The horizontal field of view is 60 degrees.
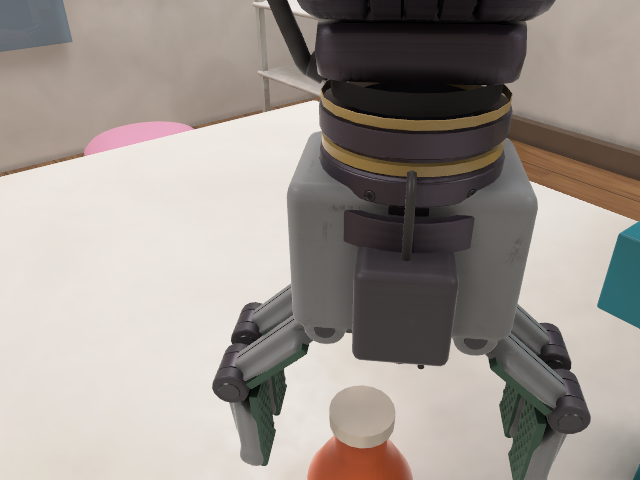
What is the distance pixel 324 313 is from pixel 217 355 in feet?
1.001

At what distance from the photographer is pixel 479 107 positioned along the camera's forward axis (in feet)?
0.540

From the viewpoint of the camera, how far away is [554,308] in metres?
0.534

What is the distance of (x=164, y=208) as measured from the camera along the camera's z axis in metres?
0.725

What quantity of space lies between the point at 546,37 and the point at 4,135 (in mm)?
2834

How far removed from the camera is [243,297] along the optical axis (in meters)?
0.557

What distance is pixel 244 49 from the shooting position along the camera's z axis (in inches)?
135.69

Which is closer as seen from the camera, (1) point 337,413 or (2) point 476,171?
(2) point 476,171

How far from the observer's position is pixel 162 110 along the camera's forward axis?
3.278 metres

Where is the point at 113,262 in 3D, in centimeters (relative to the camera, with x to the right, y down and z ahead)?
(-23.0, 2.5, 61.6)

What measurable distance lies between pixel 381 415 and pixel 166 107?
129.17 inches

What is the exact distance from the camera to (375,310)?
0.173m

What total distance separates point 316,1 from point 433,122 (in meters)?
0.047

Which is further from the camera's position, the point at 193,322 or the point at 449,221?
the point at 193,322

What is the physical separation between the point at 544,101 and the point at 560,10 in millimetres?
462

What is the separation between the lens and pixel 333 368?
0.469 metres

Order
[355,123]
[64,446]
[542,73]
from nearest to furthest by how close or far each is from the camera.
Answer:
[355,123] < [64,446] < [542,73]

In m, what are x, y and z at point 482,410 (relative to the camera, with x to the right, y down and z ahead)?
(0.125, 0.132, 0.428)

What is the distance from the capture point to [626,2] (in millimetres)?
2532

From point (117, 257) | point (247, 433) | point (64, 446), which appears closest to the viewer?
point (247, 433)

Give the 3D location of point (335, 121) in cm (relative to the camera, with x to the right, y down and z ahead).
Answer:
(0.5, -3.7, 17.2)

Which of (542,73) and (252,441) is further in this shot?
(542,73)

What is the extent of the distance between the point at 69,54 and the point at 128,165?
238.6 cm
